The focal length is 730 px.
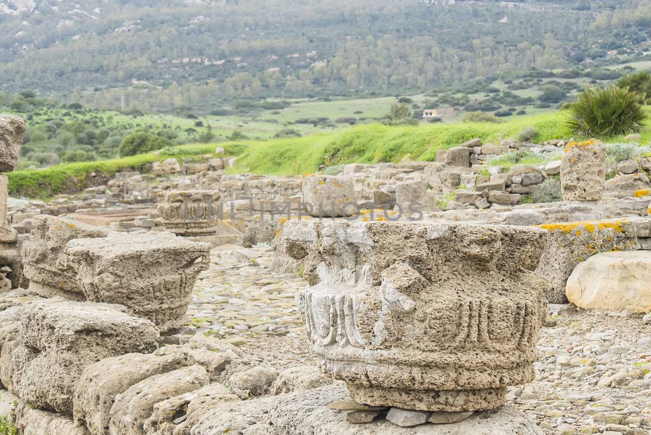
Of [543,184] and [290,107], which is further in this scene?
[290,107]

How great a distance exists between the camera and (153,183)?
82.4ft

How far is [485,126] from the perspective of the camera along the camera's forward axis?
63.9ft

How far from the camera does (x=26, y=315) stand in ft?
14.7

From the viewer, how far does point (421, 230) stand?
2256mm

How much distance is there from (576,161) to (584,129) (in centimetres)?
684

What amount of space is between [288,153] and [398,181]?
9.93 metres

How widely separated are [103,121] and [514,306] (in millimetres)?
49849

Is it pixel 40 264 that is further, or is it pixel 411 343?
pixel 40 264

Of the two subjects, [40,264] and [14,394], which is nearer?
[14,394]

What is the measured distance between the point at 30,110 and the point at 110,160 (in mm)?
26472

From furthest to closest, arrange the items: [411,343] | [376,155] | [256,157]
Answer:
1. [256,157]
2. [376,155]
3. [411,343]

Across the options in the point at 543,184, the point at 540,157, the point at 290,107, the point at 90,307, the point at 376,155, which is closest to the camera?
the point at 90,307

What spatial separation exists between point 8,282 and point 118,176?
2067 centimetres

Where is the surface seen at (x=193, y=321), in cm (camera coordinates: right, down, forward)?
(-111, 87, 609)

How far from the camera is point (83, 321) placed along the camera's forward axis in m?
4.05

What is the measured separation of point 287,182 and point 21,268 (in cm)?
1372

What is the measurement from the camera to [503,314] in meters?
2.22

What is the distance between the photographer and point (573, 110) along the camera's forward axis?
51.8ft

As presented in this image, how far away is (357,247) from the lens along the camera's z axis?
7.69 feet

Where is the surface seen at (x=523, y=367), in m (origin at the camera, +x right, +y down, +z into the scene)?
(0.62, 0.47, 2.32)

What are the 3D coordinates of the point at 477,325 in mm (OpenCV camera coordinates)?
(454, 322, 2192)

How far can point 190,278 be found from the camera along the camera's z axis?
5.42 meters
